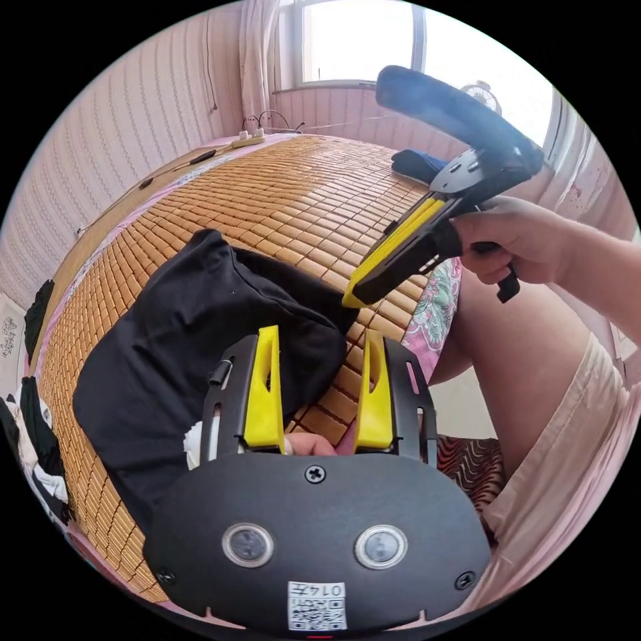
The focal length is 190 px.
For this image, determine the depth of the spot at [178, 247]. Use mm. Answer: 284
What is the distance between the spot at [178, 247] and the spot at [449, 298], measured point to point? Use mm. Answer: 497
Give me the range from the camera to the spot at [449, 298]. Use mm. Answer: 255
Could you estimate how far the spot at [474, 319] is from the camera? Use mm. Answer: 236
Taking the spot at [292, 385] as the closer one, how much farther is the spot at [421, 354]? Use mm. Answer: 41
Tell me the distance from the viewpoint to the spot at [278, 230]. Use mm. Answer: 287
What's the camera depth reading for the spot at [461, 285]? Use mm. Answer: 272
